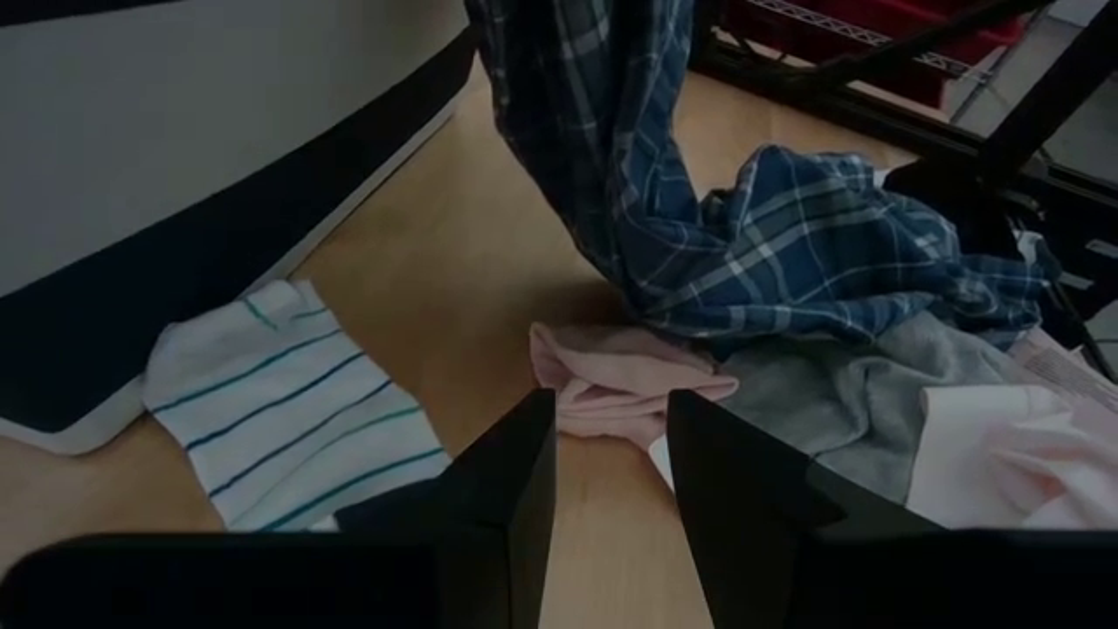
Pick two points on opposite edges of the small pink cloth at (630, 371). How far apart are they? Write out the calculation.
Physical size ~ 5.2 cm
Edges: (618, 435), (639, 329)
Size in the image = sqrt((639 - 618)**2 + (435 - 329)**2) = 108 px
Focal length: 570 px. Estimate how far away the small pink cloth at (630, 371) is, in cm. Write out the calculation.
Depth = focal length * physical size / size in the image = 570 * 5.2 / 108 = 27.4 cm
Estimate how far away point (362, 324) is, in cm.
27.2
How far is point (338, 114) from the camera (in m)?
0.236
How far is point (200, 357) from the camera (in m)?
0.215
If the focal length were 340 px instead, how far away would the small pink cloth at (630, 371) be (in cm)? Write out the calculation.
Depth = focal length * physical size / size in the image = 340 * 5.2 / 108 = 16.4 cm
